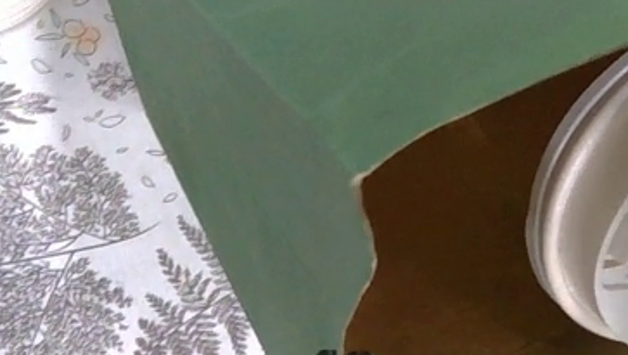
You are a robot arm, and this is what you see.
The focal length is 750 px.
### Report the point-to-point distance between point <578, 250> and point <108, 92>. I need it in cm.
About 25.2 cm

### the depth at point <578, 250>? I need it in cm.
About 16.1 cm

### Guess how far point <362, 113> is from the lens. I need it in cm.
About 11.3 cm

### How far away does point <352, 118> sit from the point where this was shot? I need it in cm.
About 11.2 cm

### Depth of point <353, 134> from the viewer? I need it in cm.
About 10.9 cm

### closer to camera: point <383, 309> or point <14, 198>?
Point <383, 309>

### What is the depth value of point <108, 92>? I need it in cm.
About 35.4 cm

